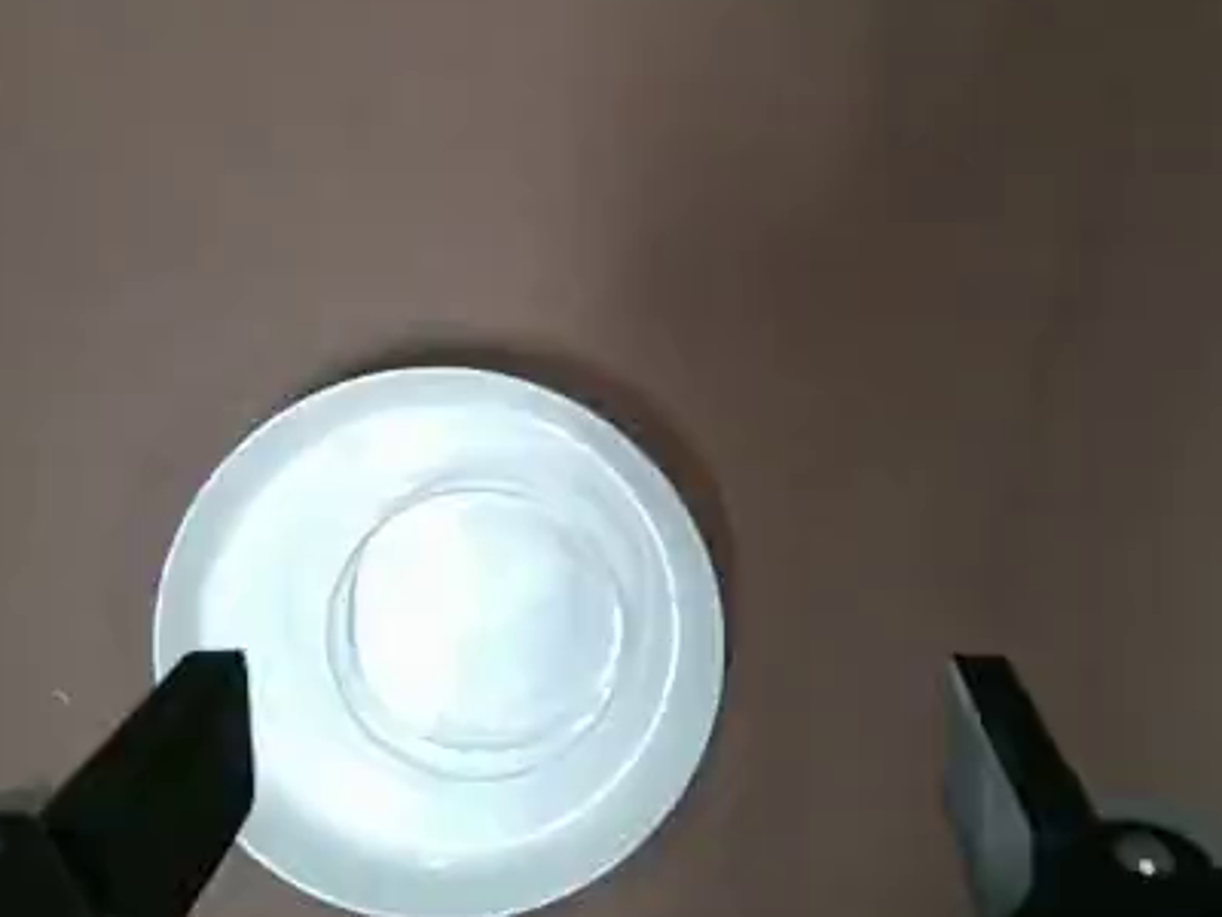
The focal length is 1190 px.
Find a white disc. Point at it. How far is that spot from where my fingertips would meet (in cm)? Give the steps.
Where the fingertips would meet: pixel (605, 674), depth ≈ 15.6 cm
White disc: pixel (462, 585), depth ≈ 39.2 cm
Forward = object depth − fingertip depth = 39.2 − 15.6 = 23.6 cm
Right of the fingertips ≈ -6.0 cm
Down from the fingertips ≈ 4.7 cm
Distance = √(forward² + right² + down²) = √(23.6² + (-6.0)² + 4.7²) = 24.8 cm
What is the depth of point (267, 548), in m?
0.390
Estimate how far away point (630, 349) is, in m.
0.396
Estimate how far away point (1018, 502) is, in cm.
40.2
